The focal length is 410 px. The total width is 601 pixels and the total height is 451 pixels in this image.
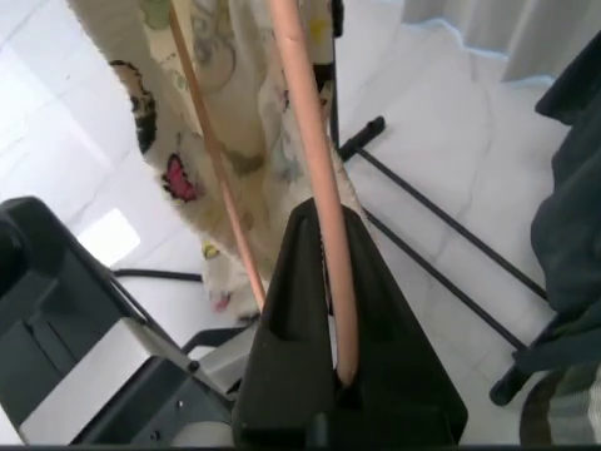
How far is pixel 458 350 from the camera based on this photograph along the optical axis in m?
0.99

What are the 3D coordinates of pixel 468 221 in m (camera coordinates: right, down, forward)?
(0.460, -0.013, 1.121)

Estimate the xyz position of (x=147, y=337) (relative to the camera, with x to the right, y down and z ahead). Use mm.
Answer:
(-147, 107, 382)

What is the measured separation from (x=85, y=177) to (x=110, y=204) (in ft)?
0.51

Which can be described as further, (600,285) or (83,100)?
(83,100)

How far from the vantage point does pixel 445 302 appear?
103.9 cm

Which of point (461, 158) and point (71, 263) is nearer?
point (71, 263)

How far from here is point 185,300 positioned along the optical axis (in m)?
1.11

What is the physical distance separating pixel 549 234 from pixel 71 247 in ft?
2.45

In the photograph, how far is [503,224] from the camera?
1.10 m

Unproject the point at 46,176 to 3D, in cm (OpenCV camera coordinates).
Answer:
(-86.7, -17.0, 134.7)

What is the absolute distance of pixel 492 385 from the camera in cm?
95.1

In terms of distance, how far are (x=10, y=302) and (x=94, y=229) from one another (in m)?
0.91

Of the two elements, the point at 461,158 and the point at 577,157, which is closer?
the point at 577,157

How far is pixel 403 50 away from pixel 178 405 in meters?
1.37

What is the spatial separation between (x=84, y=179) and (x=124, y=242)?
0.30 m

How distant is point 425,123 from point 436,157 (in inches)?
5.05

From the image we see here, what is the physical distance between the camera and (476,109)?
1269 mm

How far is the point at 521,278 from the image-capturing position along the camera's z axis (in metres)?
1.03

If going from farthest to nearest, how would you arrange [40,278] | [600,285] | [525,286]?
[525,286]
[600,285]
[40,278]

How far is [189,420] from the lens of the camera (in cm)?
36.4

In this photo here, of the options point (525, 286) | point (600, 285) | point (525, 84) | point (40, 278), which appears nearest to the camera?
point (40, 278)

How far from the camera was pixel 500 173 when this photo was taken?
116.9cm
